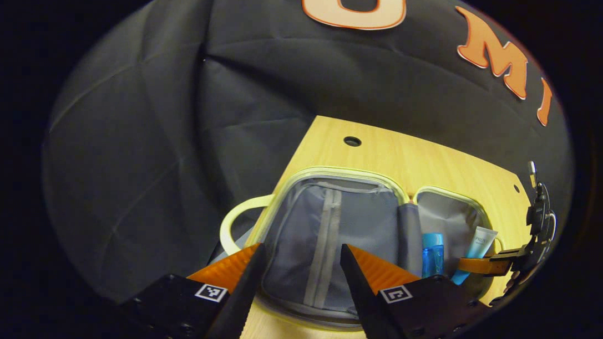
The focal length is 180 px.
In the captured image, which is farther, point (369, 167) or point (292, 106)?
point (292, 106)

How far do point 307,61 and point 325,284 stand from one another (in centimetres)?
63.8

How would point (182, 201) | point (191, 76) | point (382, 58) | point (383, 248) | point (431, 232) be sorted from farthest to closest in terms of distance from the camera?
point (182, 201) → point (191, 76) → point (382, 58) → point (431, 232) → point (383, 248)

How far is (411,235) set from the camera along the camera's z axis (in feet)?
0.757

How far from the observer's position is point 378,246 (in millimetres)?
246

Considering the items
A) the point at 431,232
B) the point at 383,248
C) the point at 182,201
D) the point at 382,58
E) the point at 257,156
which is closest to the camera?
the point at 383,248

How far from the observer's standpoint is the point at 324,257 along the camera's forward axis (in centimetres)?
24.3

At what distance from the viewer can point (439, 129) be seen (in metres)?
0.508

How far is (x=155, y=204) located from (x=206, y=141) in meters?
0.361

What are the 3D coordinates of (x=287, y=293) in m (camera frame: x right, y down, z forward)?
(-0.022, 0.197, 0.190)

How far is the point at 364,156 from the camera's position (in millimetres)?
505

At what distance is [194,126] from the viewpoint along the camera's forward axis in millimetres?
582

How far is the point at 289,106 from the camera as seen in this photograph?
2.157 ft

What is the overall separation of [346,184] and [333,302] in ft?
0.814

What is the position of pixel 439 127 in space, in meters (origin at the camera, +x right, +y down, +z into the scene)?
(0.514, -0.184, 0.502)

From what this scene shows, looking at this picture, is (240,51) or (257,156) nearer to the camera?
(240,51)

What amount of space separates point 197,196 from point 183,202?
83mm

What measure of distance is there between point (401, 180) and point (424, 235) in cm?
19.4

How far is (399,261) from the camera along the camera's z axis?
0.690 feet

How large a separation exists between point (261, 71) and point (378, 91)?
40.9cm

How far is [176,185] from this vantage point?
0.564 meters

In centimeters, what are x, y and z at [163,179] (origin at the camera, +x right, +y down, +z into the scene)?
(-49.8, 3.9, 50.1)

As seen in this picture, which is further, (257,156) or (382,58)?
(257,156)
